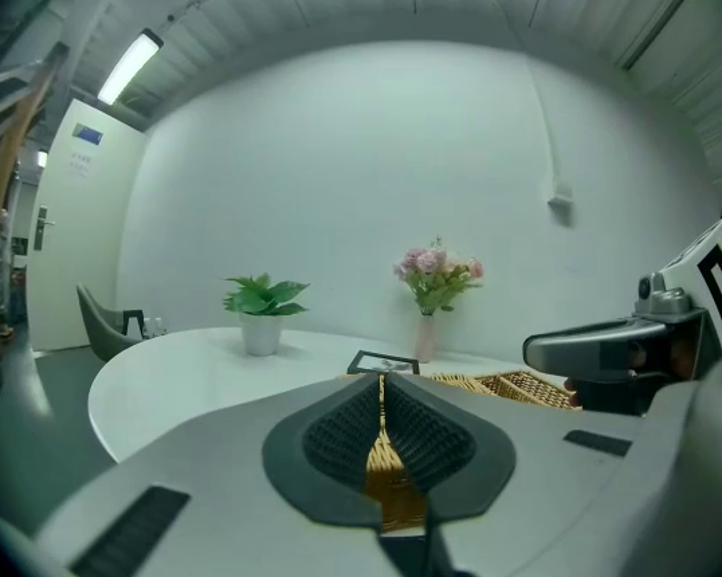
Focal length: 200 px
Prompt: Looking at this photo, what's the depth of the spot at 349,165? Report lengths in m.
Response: About 0.687 m from the camera.

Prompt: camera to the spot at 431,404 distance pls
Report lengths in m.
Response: It's about 0.071 m away.

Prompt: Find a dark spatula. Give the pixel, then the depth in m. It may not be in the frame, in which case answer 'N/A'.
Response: N/A

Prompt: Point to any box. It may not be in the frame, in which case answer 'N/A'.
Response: 517,388

